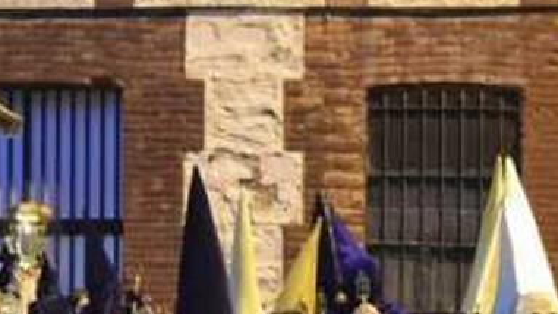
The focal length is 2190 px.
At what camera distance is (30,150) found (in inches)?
634

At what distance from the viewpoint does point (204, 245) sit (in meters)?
8.00

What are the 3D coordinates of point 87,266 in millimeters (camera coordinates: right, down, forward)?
(-1344, 764, 15312)

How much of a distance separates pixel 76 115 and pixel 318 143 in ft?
6.00

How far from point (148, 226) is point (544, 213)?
9.23ft

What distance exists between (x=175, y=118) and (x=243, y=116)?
495 mm

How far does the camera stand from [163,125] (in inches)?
618

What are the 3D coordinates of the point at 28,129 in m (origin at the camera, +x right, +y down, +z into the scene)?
(-1.83, -0.20, 16.05)

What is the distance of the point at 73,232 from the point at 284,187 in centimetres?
162

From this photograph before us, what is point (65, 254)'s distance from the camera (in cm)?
1602

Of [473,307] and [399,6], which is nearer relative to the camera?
[473,307]

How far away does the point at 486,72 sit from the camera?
1539 centimetres

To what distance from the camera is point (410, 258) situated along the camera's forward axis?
1560cm

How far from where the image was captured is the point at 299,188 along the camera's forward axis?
614 inches

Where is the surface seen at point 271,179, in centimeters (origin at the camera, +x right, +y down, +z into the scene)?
(-5, 16, 1564)

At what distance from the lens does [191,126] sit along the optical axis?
15.7 metres

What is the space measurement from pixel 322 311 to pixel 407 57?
513 centimetres

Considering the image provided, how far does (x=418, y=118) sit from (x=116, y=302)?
2820 mm

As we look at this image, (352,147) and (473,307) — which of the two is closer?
(473,307)

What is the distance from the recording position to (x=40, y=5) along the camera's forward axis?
51.8 ft
